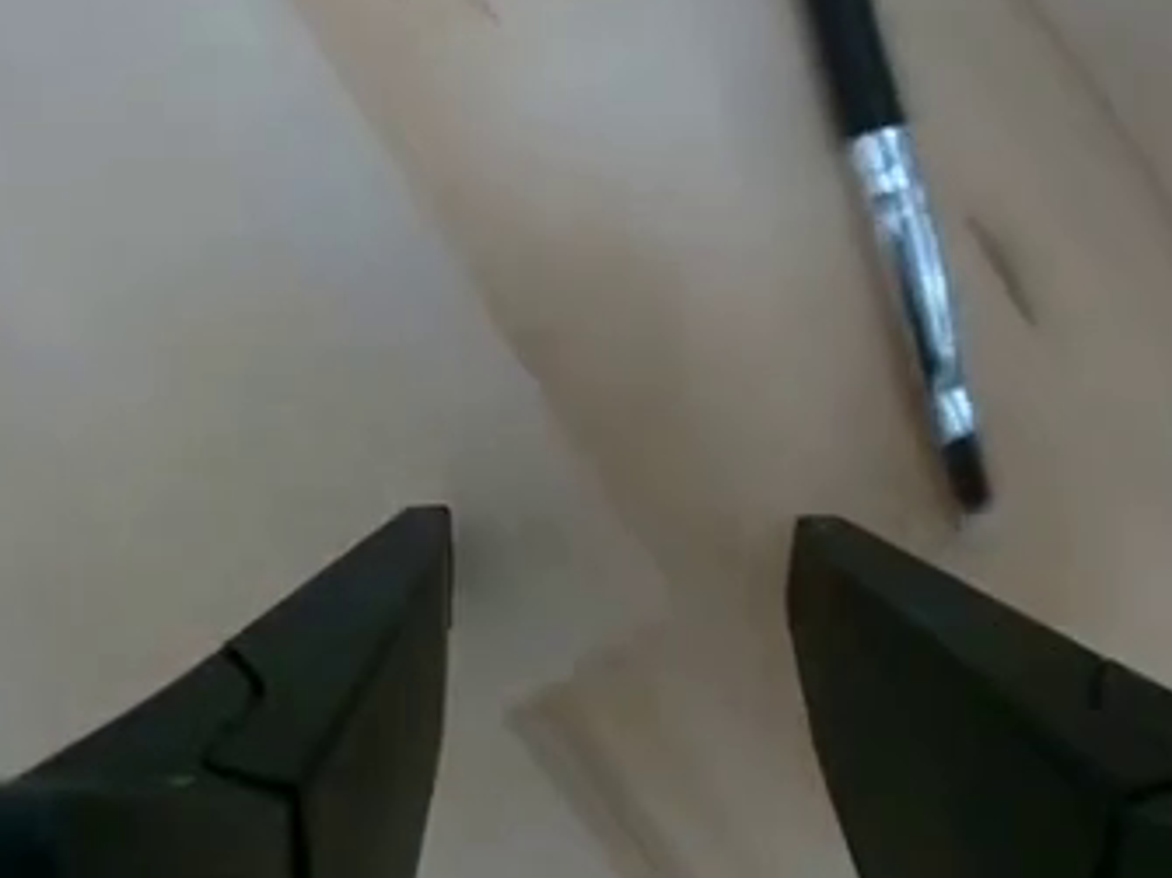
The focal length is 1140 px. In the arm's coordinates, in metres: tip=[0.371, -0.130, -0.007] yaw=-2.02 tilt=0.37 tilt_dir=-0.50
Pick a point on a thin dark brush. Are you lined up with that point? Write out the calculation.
Thin dark brush: pixel (869, 117)
Where the gripper would land: (613, 540)
Error right in the image ≈ 0.025 m
Error up in the image ≈ 0.043 m
Image right, in the arm's axes = (cos(yaw), sin(yaw)) = (cos(-2.02), sin(-2.02)) = (-0.434, -0.901)
Image up, in the arm's axes = (-sin(yaw), cos(yaw)) = (0.901, -0.434)
Move = error right · image right + error up · image up = 0.025 · (-0.434, -0.901) + 0.043 · (0.901, -0.434) = (0.028, -0.041) m
New position = tip + move = (0.371, -0.130) + (0.028, -0.041) = (0.399, -0.171) m
Distance to move = √(0.028² + (-0.041)²) = 0.050 m
Lined up (within 0.02 m)? 0.050 ≥ 0.02, so no
